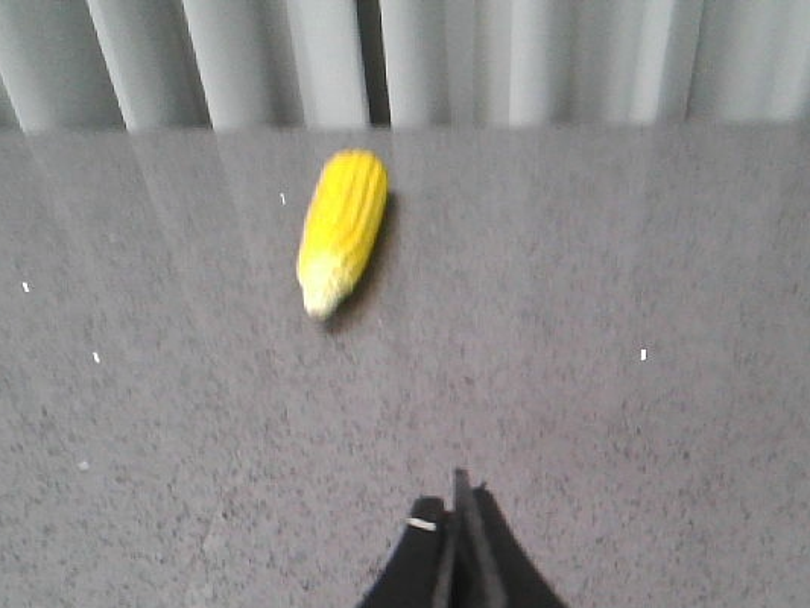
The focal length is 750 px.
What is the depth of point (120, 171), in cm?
65.8
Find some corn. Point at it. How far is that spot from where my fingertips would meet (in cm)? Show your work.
Where the fingertips would meet: pixel (462, 552), depth ≈ 11.7 cm
Corn: pixel (345, 213), depth ≈ 50.6 cm
Forward = object depth − fingertip depth = 50.6 − 11.7 = 38.9 cm
Right of the fingertips ≈ -6.9 cm
Down from the fingertips ≈ -12.2 cm
Distance = √(forward² + right² + down²) = √(38.9² + (-6.9)² + (-12.2)²) = 41.3 cm
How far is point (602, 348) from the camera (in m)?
0.454
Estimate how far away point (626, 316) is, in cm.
47.6
